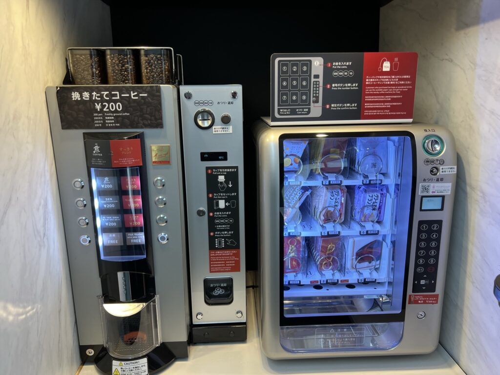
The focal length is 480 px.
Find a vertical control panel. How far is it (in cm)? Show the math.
Location: (216, 209)
Opposite edges: (210, 87), (220, 339)
Apparent span = sqrt((220 - 210)^2 + (339 - 87)^2) = 252 px
Physical span ≈ 63.6 cm
Distance from the camera = focal length * physical span / apparent span = 480 * 63.6 / 252 = 121.1 cm
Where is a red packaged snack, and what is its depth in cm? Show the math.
Location: (293, 254)
Opposite edges: (293, 236), (293, 273)
Apparent span = 273 - 236 = 37 px
Physical span ≈ 10.0 cm
Distance from the camera = focal length * physical span / apparent span = 480 * 10.0 / 37 = 129.7 cm
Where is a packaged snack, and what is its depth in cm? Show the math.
Location: (326, 253)
Opposite edges: (311, 237), (340, 270)
Apparent span = sqrt((340 - 311)^2 + (270 - 237)^2) = 44 px
Physical span ≈ 12.0 cm
Distance from the camera = focal length * physical span / apparent span = 480 * 12.0 / 44 = 130.9 cm
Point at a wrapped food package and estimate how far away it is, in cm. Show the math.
Location: (329, 204)
Opposite edges: (327, 223), (331, 185)
Apparent span = sqrt((331 - 327)^2 + (223 - 185)^2) = 38 px
Physical span ≈ 10.1 cm
Distance from the camera = focal length * physical span / apparent span = 480 * 10.1 / 38 = 127.6 cm
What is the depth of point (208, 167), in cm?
118.1
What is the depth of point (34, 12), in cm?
105.3
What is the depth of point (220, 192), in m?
1.20
